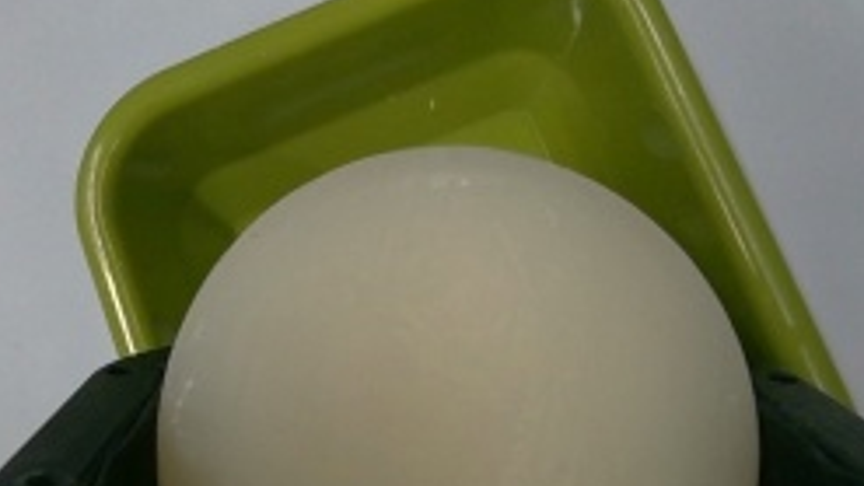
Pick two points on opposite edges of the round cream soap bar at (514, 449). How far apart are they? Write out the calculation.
Actual span ≈ 5.9 cm
Opposite edges: (159, 449), (753, 449)
Span in the image = 753 − 159 = 594 px
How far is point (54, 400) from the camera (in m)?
0.151
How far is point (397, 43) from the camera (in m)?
0.119
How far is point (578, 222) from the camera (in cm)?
7.1
